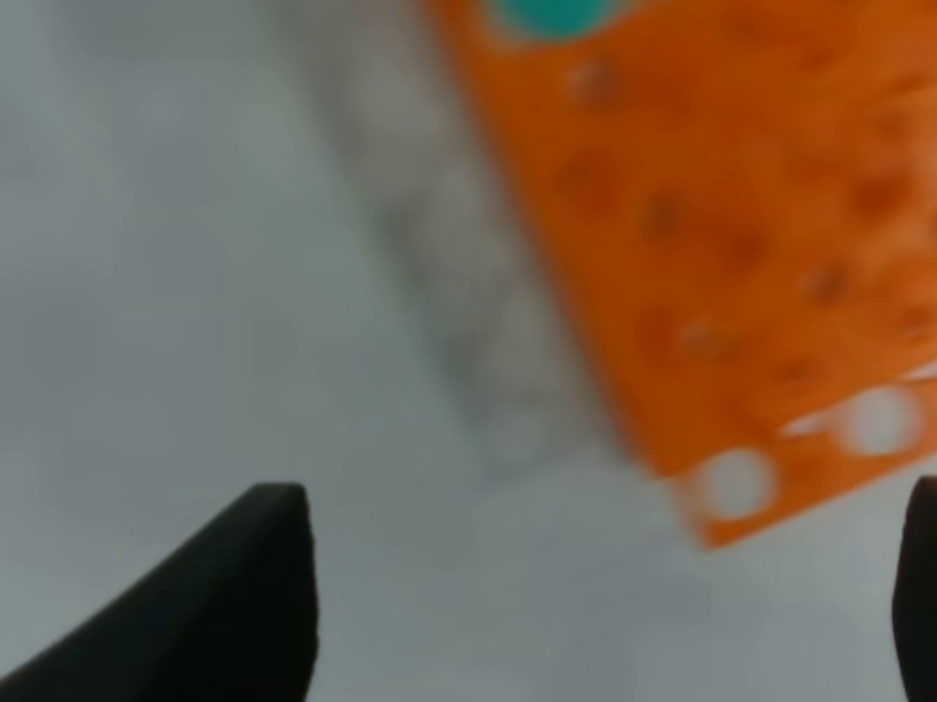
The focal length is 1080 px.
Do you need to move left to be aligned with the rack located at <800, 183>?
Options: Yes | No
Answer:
No
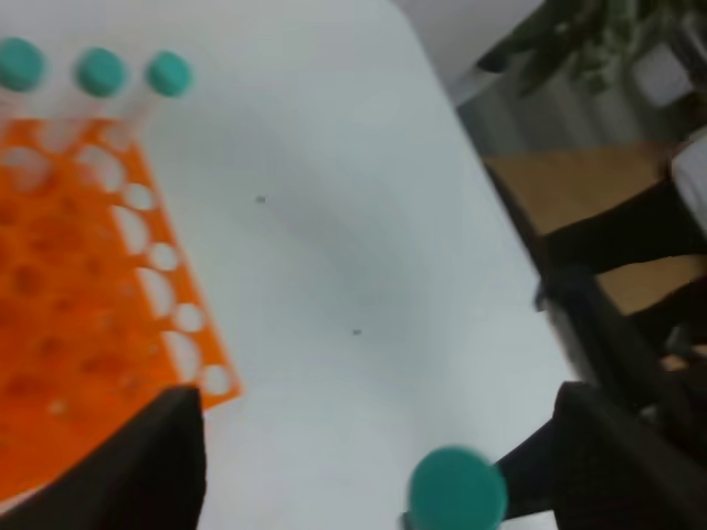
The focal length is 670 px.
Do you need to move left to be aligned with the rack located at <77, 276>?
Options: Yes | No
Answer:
Yes
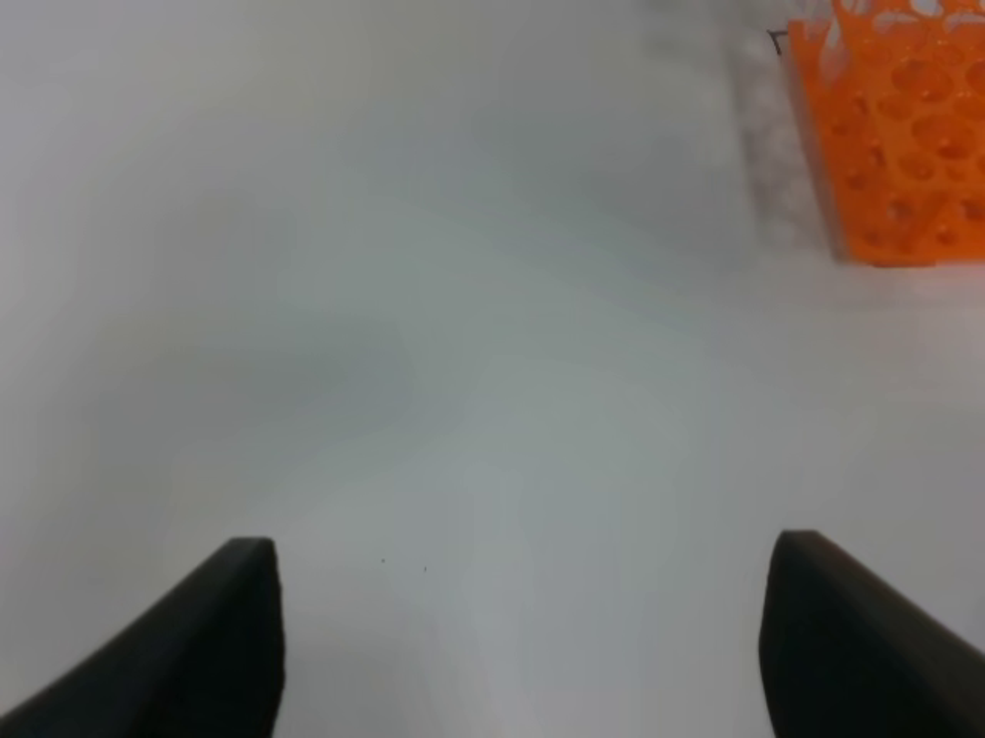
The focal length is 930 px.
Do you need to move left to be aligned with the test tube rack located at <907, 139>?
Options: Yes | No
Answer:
No
